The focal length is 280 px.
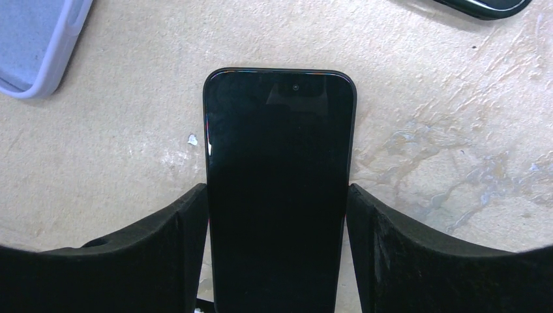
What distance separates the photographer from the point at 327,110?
12.8cm

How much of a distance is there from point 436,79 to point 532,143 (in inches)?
2.44

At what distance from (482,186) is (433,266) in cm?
11.5

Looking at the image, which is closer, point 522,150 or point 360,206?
point 360,206

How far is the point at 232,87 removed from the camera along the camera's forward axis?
127 millimetres

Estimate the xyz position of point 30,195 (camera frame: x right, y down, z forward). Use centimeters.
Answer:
(-14.1, 1.9, 15.7)

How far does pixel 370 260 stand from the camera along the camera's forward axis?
0.106m

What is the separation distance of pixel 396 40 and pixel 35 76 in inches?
6.74

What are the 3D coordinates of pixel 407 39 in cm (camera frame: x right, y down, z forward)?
(5.9, -5.7, 13.2)

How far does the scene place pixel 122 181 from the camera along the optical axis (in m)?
0.153

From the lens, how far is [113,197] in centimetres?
15.6

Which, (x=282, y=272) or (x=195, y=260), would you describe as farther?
(x=282, y=272)

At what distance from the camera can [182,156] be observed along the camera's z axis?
0.149 meters

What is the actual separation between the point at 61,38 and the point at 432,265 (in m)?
0.163

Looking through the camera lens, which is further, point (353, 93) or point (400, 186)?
point (400, 186)

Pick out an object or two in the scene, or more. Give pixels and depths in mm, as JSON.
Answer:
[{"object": "phone", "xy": [279, 162], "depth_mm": 137}]

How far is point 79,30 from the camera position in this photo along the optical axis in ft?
0.420

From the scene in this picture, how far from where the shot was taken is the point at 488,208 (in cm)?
15.3
